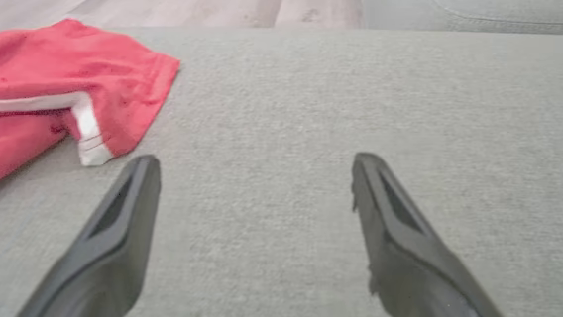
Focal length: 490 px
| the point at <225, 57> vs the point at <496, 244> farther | The point at <225, 57> |
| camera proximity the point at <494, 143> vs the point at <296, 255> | The point at <296, 255> |
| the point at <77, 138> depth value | 26 cm |
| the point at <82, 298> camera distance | 7 cm |
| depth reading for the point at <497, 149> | 27 cm |
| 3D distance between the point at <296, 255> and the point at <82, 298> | 15 cm |
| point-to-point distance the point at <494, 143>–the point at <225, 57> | 21 cm |
